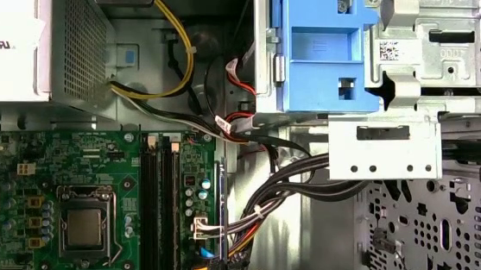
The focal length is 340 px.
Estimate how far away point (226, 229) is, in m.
0.274
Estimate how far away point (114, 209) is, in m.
0.310
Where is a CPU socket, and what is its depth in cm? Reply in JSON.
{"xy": [88, 205], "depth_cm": 30.8}
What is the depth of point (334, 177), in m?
0.175
